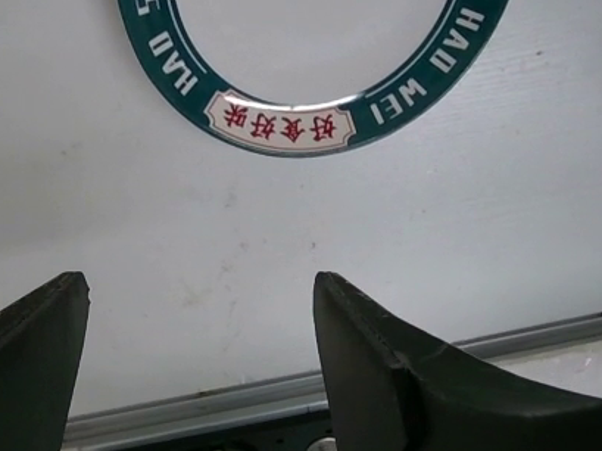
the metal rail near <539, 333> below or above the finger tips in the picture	below
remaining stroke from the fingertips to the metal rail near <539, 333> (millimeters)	125
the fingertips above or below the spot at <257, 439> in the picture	above
